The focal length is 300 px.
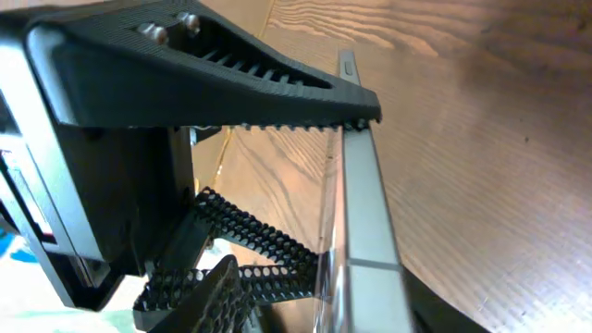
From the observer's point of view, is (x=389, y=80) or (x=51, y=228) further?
(x=389, y=80)

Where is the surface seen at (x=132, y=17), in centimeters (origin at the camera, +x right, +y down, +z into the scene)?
(-4.1, -3.7, 7.5)

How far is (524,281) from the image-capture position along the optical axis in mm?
181

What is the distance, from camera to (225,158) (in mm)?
774

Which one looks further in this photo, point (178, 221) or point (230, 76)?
point (178, 221)

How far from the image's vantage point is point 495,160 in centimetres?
20.8

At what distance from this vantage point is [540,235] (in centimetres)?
17.8

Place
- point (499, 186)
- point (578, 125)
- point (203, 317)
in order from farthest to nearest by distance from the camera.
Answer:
point (499, 186), point (578, 125), point (203, 317)

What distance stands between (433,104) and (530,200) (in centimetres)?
10.8

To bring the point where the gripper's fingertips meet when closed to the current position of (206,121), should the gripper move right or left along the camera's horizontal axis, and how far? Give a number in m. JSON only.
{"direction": "left", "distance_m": 0.021}

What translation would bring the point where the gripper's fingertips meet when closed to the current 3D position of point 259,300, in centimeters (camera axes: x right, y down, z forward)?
(-1.3, 2.0, 2.6)

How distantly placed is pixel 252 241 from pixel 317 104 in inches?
3.36

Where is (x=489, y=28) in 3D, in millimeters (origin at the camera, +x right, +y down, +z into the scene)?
(151, -105, 228)

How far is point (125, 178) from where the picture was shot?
0.317 feet

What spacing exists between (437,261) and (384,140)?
0.125 meters

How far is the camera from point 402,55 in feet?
0.990

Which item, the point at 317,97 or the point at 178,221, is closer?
the point at 317,97

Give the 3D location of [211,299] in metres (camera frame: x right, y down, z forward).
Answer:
(-0.019, 0.031, 0.068)

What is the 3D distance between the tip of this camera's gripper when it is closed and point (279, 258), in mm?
42

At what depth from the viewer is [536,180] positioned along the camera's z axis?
0.185 meters

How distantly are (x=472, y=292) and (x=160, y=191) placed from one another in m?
0.211

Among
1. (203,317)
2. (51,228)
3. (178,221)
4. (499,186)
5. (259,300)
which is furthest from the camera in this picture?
(499,186)

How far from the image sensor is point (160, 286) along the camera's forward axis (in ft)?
0.387

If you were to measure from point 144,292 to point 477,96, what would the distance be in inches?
9.80

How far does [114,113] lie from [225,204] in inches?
3.73

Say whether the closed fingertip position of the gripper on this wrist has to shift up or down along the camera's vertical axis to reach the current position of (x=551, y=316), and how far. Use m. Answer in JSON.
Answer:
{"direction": "down", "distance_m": 0.051}

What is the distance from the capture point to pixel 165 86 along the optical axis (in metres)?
0.065
